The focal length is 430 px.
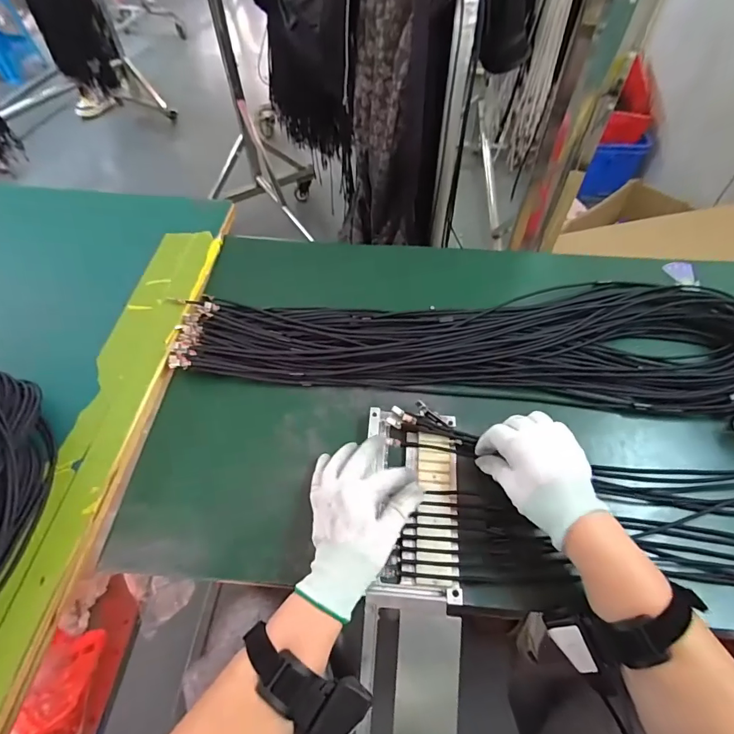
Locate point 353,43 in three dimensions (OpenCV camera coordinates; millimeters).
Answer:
(-27, -610, 883)

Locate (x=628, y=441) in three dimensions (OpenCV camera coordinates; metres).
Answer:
(0.307, 0.090, 0.502)

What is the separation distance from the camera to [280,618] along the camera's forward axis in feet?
1.170

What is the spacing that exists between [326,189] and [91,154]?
127.7cm

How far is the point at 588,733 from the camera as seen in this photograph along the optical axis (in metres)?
0.355

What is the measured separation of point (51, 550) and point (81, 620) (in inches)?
14.14

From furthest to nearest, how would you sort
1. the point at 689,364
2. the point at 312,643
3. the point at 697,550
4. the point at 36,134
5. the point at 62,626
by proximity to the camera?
the point at 36,134
the point at 62,626
the point at 689,364
the point at 697,550
the point at 312,643

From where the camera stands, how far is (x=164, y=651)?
72.3 centimetres

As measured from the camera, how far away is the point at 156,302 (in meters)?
0.596

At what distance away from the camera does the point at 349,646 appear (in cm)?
42.3

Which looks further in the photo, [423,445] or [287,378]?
[287,378]

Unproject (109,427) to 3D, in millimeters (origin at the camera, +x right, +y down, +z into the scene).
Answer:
(-294, 72, 484)

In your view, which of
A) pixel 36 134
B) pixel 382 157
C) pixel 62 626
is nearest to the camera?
pixel 62 626

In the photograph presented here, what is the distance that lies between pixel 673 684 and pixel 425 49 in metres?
0.905

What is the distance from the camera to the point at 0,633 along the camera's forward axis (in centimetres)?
36.0

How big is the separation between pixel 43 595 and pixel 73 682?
253 millimetres

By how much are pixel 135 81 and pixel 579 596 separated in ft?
9.035

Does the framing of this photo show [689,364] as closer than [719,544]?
No

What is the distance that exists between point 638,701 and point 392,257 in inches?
22.71

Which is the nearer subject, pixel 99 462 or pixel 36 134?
pixel 99 462

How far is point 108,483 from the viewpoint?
1.464 feet

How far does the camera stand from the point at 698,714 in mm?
300

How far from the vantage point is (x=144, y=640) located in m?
0.707
